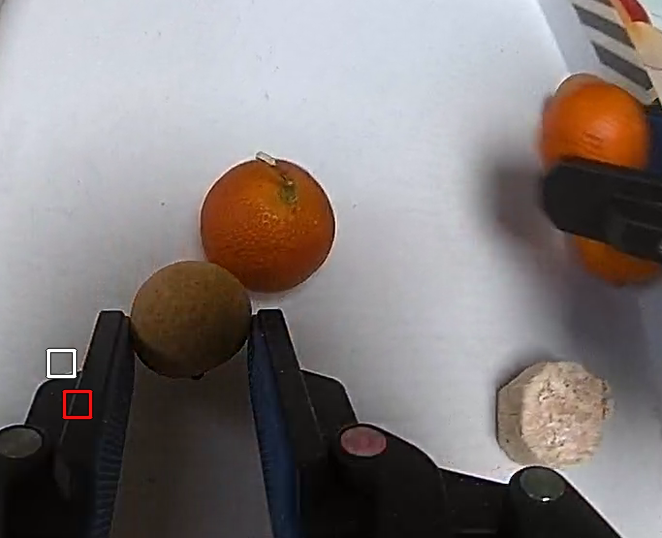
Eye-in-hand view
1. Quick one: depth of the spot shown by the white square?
12.7 cm
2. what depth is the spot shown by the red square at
8.6 cm
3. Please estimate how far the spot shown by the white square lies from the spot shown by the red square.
4.6 cm
